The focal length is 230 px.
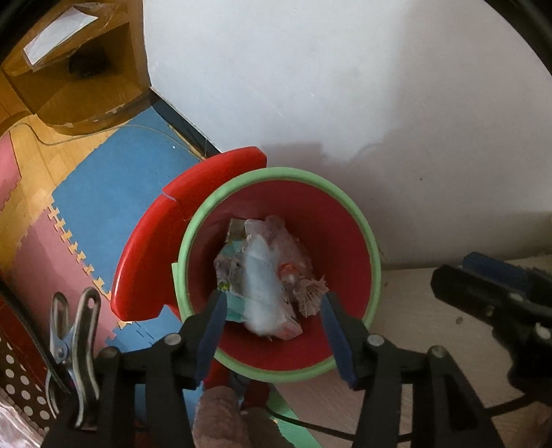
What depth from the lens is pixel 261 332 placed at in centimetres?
28.0

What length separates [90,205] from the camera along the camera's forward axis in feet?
1.89

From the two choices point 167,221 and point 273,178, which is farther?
point 273,178

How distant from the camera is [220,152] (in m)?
0.63

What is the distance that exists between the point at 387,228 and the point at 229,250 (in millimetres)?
292

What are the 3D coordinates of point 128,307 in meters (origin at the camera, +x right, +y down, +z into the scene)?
(-0.169, 0.093, 0.205)

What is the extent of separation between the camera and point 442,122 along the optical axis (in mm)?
189

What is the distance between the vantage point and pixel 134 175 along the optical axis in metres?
0.64

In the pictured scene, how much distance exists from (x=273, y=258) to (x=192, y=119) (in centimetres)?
49.9

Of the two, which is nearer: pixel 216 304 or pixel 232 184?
pixel 216 304

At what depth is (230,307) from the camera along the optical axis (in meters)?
0.29

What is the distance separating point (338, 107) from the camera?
28.3 cm

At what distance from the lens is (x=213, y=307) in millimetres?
98

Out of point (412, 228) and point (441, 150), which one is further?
point (412, 228)

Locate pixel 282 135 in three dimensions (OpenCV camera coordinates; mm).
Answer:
(14, -170, 410)

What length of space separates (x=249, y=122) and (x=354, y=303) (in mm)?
399

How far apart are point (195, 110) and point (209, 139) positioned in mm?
104

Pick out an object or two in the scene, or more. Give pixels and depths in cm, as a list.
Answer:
- pale blue wad [261, 281]: 30.9 cm
